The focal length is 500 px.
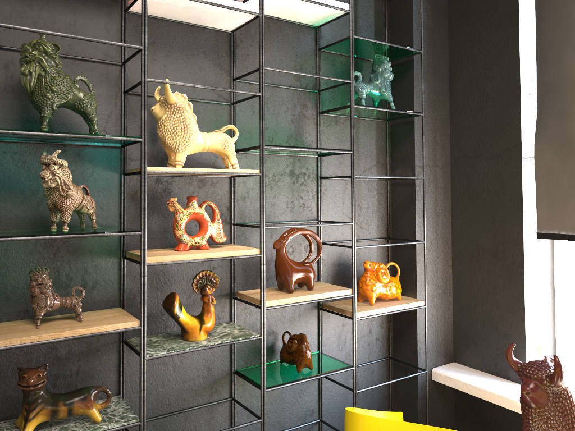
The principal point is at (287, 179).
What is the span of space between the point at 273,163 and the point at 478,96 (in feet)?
3.99

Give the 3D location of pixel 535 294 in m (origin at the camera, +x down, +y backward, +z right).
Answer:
(0.59, -2.55, 1.27)

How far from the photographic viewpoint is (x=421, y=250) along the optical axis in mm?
2720

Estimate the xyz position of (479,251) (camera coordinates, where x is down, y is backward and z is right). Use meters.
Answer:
(0.39, -2.71, 1.05)

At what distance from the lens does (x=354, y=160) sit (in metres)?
2.35

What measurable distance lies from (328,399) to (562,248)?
57.4 inches

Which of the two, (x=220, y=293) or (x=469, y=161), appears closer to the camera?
(x=220, y=293)

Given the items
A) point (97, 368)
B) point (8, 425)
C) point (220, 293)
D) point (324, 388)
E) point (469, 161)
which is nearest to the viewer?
point (8, 425)

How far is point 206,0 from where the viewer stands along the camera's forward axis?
6.43 ft

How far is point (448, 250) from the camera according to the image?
2.85 m

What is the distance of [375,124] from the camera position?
2.81m

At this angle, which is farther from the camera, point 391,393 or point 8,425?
point 391,393

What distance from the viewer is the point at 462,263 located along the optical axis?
280 cm

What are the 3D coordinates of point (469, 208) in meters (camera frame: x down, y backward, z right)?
(0.16, -2.77, 1.01)

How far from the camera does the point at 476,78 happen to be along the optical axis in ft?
8.98

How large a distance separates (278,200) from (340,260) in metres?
0.51

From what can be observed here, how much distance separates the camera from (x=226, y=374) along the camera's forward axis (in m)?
2.25

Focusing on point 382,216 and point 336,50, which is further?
point 382,216

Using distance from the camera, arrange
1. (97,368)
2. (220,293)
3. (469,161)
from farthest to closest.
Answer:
(469,161) → (220,293) → (97,368)

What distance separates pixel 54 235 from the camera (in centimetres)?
163

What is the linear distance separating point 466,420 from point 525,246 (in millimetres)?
1056

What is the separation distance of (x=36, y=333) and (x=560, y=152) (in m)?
2.32

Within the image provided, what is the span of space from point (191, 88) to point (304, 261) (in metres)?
0.94
